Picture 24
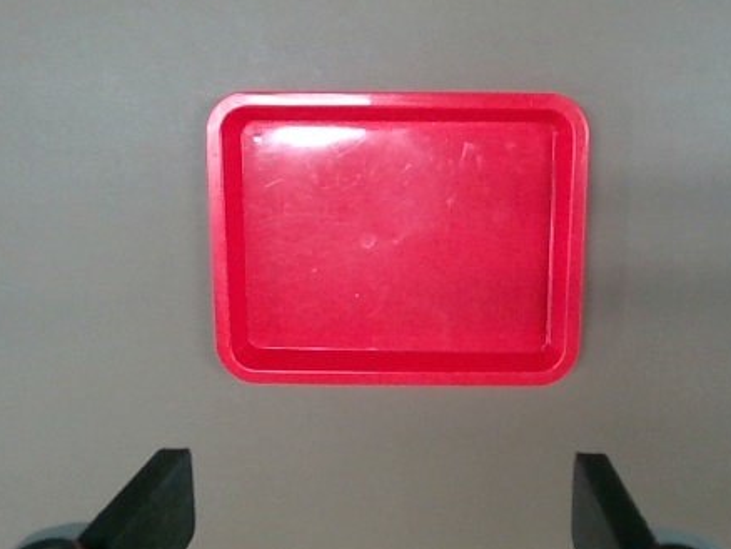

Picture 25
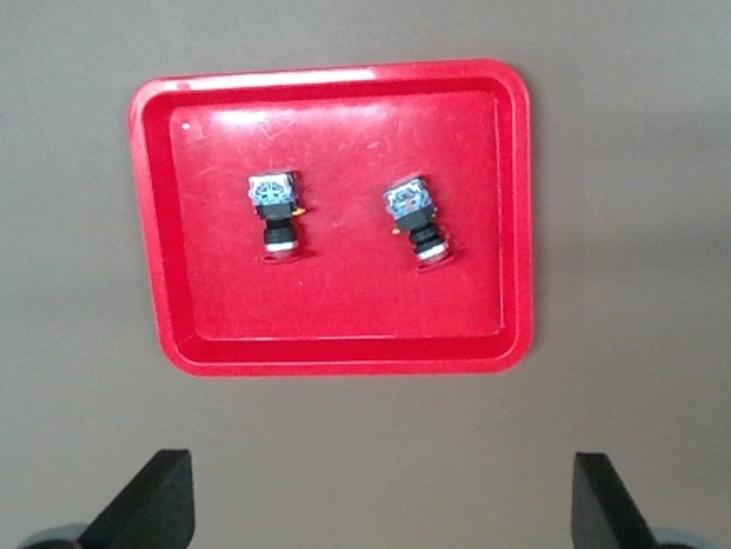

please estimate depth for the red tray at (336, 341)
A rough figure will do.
0.61 m

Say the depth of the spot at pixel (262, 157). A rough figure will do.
0.58 m

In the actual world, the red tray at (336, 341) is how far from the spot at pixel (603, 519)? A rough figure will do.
0.49 m

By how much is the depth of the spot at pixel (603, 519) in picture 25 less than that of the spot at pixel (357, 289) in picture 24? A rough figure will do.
0.50 m

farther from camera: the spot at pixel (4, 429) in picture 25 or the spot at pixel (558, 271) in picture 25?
the spot at pixel (4, 429) in picture 25

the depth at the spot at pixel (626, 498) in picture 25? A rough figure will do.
0.13 m

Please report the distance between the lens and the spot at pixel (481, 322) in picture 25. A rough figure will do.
0.58 m

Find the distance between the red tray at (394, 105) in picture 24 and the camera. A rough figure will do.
0.56 m

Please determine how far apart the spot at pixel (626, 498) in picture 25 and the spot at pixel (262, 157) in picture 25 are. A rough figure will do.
0.49 m

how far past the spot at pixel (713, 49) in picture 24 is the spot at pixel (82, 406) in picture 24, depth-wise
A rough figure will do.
0.12 m

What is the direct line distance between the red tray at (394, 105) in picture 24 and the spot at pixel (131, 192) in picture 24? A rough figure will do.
0.26 m

